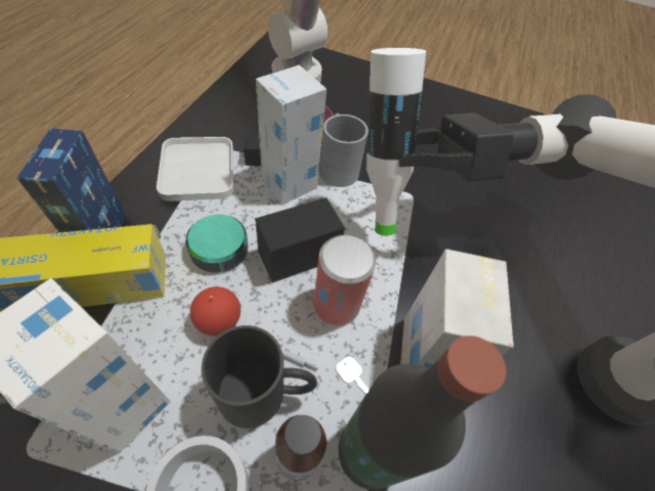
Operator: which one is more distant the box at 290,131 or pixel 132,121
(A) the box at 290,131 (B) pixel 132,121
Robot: B
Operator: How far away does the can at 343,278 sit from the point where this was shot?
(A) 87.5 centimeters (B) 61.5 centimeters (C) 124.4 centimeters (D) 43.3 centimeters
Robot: D
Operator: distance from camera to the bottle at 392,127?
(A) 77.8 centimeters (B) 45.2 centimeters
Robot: B
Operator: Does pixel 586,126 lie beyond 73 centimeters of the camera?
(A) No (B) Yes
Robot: A
